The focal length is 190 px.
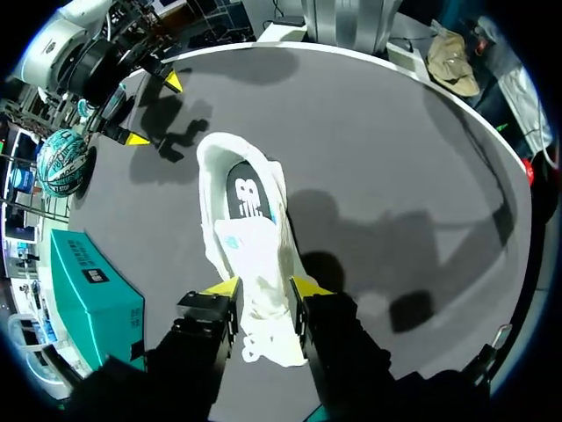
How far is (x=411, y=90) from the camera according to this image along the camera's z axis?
0.241 meters

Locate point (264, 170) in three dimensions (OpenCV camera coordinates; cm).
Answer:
(-0.9, -3.8, 17.4)

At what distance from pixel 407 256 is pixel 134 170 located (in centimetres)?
53.8

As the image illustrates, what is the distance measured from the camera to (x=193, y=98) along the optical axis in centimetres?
32.2

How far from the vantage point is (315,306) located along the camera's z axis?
8.2cm

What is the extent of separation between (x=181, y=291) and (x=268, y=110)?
1.111 ft

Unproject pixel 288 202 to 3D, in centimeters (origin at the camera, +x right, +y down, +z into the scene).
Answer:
(2.0, -1.0, 25.3)

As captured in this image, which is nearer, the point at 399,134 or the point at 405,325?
the point at 405,325

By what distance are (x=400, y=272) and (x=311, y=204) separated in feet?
0.547

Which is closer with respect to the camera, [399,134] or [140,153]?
[399,134]

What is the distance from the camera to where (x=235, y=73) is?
0.313 m

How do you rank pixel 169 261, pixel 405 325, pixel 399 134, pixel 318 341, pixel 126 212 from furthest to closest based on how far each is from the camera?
pixel 126 212, pixel 169 261, pixel 399 134, pixel 405 325, pixel 318 341

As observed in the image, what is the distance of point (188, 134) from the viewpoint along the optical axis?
30.6 cm

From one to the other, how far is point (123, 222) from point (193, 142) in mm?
242

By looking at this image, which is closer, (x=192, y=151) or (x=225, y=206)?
(x=225, y=206)

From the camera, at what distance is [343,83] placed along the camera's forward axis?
267mm

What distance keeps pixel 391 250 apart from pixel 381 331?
4.99 inches

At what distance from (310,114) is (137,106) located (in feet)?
1.622

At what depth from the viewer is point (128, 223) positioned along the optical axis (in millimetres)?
308

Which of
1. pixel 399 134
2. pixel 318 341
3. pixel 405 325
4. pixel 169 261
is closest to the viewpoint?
pixel 318 341

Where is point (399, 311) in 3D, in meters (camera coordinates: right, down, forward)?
(0.186, 0.152, 0.200)

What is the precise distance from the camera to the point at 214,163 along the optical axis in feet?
0.622

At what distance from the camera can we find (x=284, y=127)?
27.1cm
